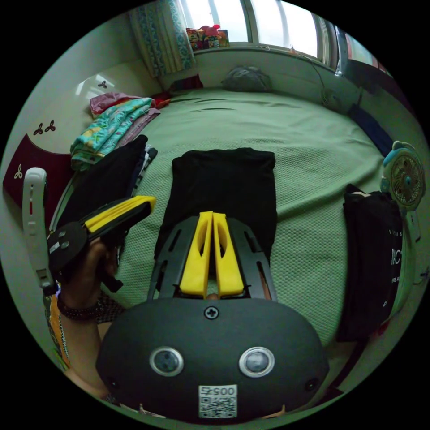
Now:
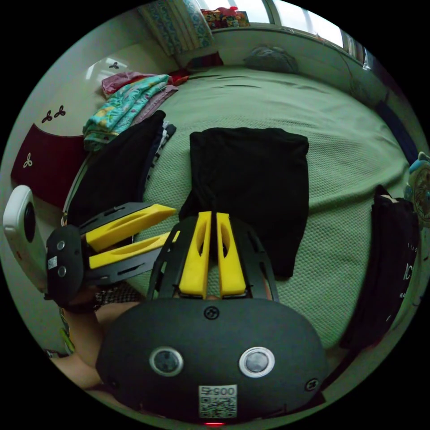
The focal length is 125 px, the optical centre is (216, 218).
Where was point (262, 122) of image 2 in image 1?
[234, 142]
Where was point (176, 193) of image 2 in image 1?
[157, 212]
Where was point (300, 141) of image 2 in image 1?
[266, 157]
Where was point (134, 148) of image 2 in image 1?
[119, 170]
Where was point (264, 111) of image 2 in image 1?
[236, 132]
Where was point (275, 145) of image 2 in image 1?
[244, 163]
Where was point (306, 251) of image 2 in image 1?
[280, 254]
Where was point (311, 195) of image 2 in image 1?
[280, 204]
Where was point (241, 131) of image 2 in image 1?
[214, 153]
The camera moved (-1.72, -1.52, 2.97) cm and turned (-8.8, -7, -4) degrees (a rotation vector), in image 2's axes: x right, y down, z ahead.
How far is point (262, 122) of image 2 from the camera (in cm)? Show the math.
Same point in image 1: (234, 142)
Lens distortion: too large to triangulate
Estimated depth ≈ 33.0 cm
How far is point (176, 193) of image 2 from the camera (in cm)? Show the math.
Same point in image 1: (157, 212)
Lens distortion: small
Without the rotation = (157, 212) rotated by (8.8, 7, 4) degrees = (175, 190)
Parallax in y = 190 - 193 = -3 px, too small to triangulate
Estimated depth ≈ 31.5 cm
